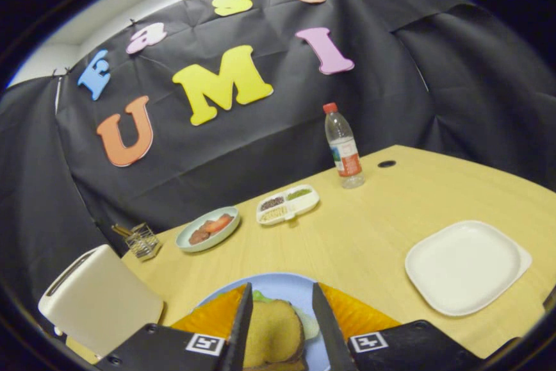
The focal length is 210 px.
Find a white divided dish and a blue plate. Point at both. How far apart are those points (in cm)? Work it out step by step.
White divided dish: pixel (294, 206), depth ≈ 51.0 cm
Blue plate: pixel (286, 286), depth ≈ 24.3 cm
Offset across the image ≈ 10.5 cm
Depth offset = 51.0 − 24.3 = 26.7 cm
Straight-line distance = √(offset across the image² + depth offset²) = √(10.5² + 26.7²) = 28.7 cm
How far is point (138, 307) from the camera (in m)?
0.198
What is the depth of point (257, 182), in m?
0.832
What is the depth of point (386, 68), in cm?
67.9
